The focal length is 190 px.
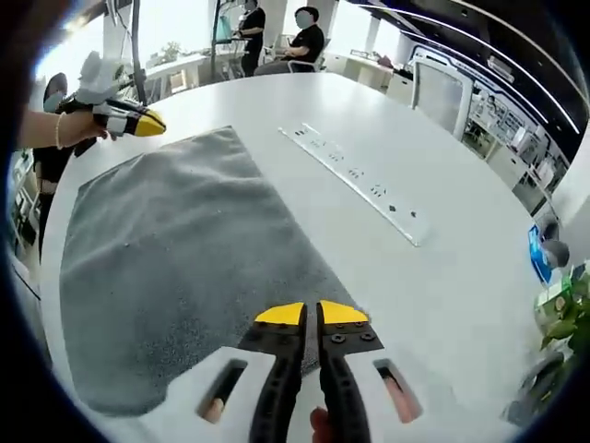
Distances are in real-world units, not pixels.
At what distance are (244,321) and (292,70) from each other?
6.855 ft

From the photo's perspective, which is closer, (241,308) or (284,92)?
(241,308)

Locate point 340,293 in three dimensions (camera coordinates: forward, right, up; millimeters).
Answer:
(159, 30, -68)

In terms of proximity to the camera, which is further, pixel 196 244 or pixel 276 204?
pixel 276 204

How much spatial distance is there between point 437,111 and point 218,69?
2075 millimetres

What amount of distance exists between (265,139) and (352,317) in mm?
283

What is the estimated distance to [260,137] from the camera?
11.63 inches

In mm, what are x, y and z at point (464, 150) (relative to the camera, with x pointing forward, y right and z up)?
(463, 525, 214)

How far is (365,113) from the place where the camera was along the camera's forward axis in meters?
0.443

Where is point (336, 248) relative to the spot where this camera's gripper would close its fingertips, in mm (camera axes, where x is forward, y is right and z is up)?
(61, 19, 23)

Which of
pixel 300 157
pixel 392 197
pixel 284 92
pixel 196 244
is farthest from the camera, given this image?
pixel 284 92

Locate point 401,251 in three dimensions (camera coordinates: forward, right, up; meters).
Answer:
(0.195, 0.106, -0.040)

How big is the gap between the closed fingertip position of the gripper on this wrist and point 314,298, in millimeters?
30

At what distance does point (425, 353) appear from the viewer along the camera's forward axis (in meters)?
0.125

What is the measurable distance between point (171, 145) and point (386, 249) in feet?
1.194

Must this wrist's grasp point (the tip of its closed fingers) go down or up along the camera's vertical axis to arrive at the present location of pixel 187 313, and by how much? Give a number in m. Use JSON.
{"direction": "down", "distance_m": 0.026}

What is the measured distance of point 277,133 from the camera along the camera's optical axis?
30.9 centimetres

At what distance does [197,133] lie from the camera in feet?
0.959

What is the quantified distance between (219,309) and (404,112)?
2.376ft

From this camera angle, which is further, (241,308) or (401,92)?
(401,92)

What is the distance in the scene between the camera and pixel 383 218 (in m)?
0.222

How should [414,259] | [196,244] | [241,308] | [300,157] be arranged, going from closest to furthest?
[241,308] < [196,244] < [414,259] < [300,157]

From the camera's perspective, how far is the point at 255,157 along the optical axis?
0.857 ft

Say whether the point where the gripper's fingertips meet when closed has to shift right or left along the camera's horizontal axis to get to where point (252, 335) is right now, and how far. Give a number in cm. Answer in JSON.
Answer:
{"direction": "left", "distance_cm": 3.5}

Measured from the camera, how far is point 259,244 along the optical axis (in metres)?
0.177

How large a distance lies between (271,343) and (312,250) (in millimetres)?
118

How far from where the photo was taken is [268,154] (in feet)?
0.880
